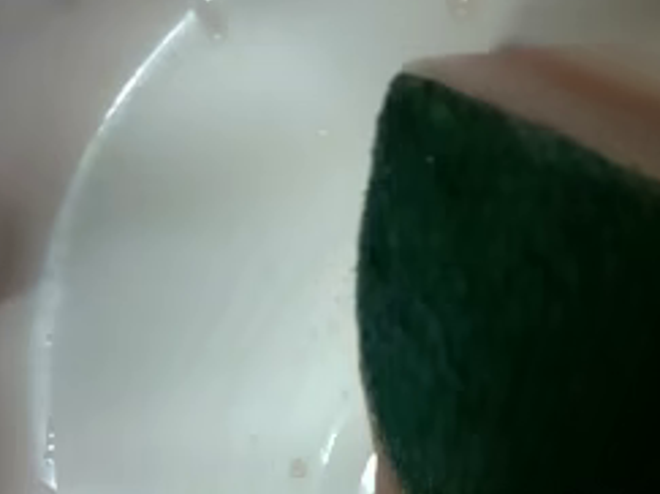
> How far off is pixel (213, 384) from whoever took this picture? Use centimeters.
It's about 11.5 centimetres away.
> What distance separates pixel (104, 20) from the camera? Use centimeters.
Roughly 10.4 centimetres from the viewpoint.
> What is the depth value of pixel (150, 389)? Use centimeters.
Looks like 12.0 centimetres.
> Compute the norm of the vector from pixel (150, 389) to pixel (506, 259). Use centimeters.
My estimate is 6.2 centimetres.
